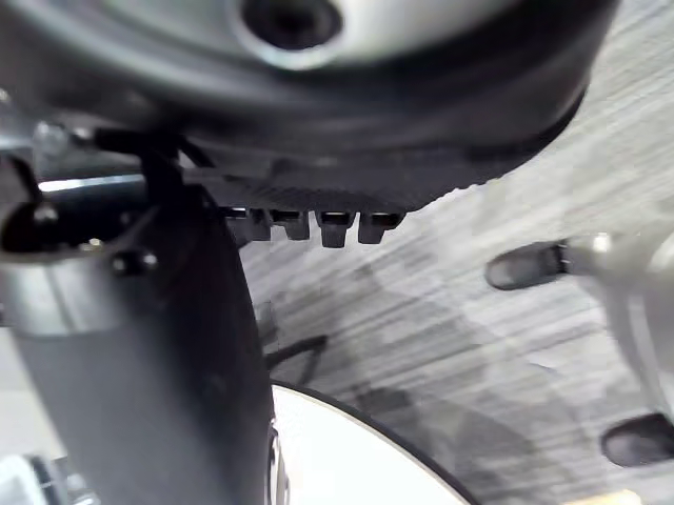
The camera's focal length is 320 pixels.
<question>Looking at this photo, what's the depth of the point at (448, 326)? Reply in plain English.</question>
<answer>The camera sees the point at (448, 326) at a depth of 657 mm.</answer>
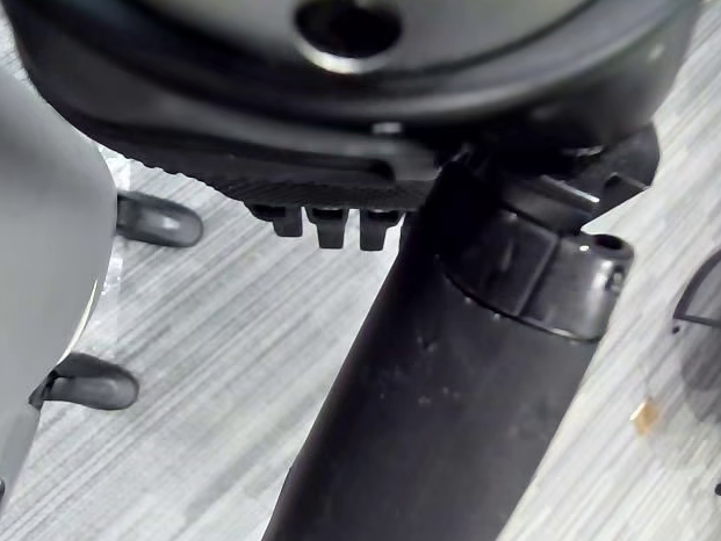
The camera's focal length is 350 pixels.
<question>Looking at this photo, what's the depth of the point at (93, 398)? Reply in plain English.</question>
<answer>The camera sees the point at (93, 398) at a depth of 541 mm.</answer>
